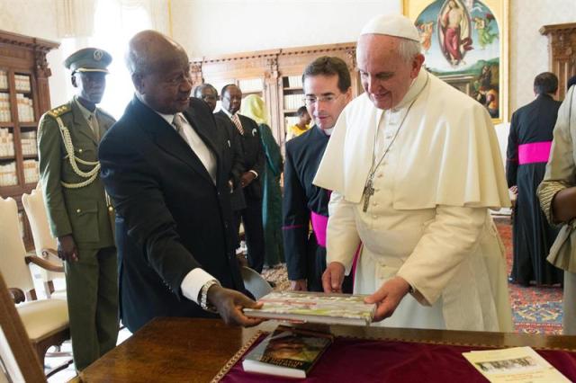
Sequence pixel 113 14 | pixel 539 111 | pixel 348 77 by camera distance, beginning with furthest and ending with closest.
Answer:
pixel 113 14 → pixel 539 111 → pixel 348 77

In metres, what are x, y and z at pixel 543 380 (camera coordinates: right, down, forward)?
(0.57, 0.42, 1.18)

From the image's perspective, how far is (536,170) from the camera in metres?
4.98

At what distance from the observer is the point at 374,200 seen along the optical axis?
188cm

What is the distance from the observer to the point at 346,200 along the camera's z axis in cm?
196

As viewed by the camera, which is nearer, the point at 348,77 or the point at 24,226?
the point at 348,77

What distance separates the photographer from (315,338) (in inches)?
57.6

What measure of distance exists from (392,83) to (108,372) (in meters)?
1.20

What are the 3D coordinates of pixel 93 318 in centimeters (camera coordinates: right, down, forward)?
(-120, 78, 325)

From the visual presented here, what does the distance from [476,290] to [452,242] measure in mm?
298

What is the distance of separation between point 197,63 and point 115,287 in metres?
7.45

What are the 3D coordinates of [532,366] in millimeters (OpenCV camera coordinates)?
(582, 417, 1259)

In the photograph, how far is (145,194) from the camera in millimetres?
1682

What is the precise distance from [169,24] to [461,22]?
5622mm

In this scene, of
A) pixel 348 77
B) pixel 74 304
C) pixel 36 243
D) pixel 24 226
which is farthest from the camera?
pixel 24 226

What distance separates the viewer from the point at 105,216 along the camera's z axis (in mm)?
3379

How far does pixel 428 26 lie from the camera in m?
9.34

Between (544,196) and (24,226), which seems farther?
(24,226)

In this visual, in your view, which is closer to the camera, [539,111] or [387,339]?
[387,339]

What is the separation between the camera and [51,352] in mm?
3984

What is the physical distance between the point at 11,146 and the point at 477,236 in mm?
6525

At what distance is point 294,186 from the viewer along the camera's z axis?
8.43 feet

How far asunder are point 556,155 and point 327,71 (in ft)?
3.35
